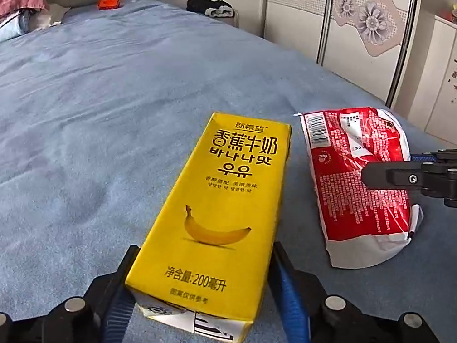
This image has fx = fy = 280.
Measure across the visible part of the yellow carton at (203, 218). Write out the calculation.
Physical span ≈ 4.7 cm
Opposite edges: (162, 207), (274, 237)
Apparent span = √((274 - 162)² + (237 - 207)²) = 116 px
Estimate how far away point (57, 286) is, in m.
0.138
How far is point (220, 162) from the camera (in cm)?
13.8
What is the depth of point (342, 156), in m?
0.182
